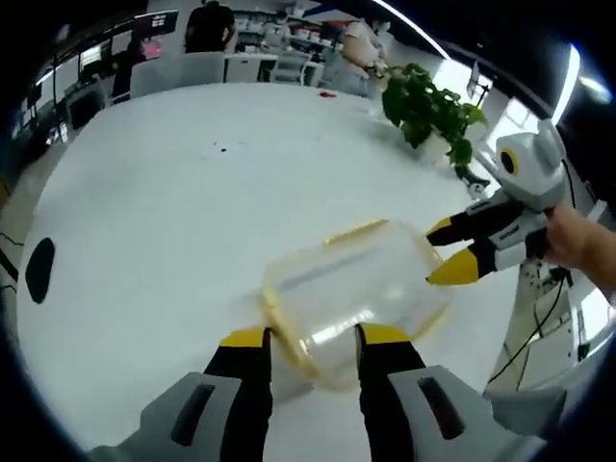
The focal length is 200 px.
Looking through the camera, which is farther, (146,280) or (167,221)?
(167,221)

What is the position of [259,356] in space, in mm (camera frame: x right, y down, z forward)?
(-24, 57, 78)

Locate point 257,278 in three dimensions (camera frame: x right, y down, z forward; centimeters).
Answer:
(-5.8, 4.9, 20.3)

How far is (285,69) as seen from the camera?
2115 millimetres

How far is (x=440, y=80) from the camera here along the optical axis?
3.17 metres

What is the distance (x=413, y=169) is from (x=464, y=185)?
0.33m

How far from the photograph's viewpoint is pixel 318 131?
470mm

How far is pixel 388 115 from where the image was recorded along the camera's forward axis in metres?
0.58

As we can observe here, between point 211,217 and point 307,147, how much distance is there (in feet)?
0.83

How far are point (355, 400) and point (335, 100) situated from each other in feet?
3.15

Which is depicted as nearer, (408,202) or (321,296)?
(321,296)

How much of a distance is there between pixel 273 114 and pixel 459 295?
0.59 meters

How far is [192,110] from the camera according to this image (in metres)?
0.41

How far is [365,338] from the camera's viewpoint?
0.291 feet

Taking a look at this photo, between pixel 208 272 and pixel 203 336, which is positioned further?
pixel 208 272

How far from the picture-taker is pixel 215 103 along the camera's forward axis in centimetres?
46.2

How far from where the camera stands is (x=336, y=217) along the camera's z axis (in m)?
0.29
